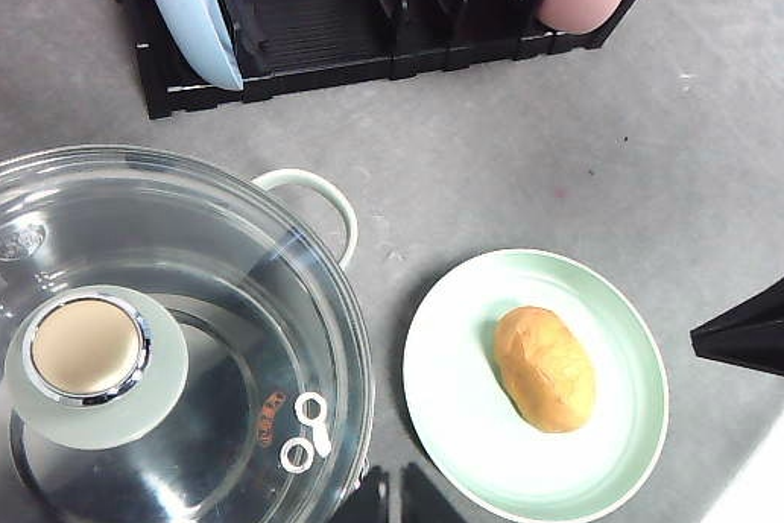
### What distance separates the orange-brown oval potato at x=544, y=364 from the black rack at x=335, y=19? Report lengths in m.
About 0.335 metres.

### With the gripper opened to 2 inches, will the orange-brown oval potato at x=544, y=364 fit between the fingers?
No.

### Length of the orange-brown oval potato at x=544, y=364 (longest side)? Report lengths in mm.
About 94 millimetres.

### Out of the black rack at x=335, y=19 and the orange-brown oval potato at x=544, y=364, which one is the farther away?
The black rack.

